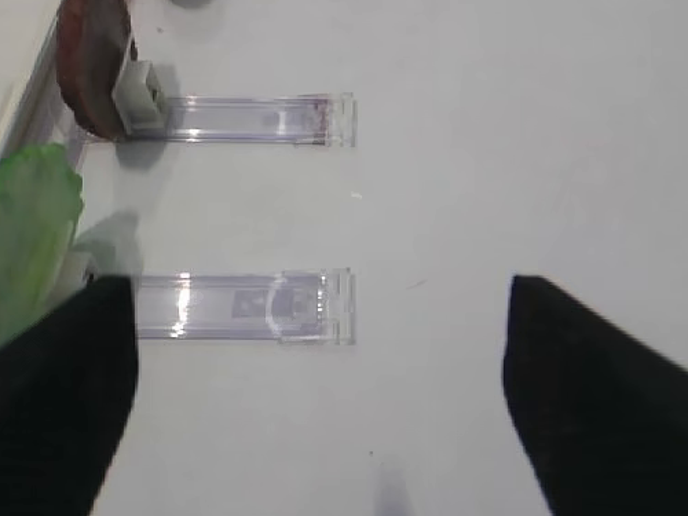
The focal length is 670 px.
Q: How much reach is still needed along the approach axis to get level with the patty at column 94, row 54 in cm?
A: about 25cm
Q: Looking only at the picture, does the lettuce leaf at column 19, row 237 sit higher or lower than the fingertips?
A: higher
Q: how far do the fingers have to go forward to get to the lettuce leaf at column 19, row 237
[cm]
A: about 15cm
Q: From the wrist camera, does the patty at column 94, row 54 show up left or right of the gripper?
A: left
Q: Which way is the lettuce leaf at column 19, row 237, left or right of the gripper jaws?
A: left
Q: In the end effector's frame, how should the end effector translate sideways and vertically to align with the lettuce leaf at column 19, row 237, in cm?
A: left: 13cm and down: 6cm
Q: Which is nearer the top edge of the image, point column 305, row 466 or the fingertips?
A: the fingertips
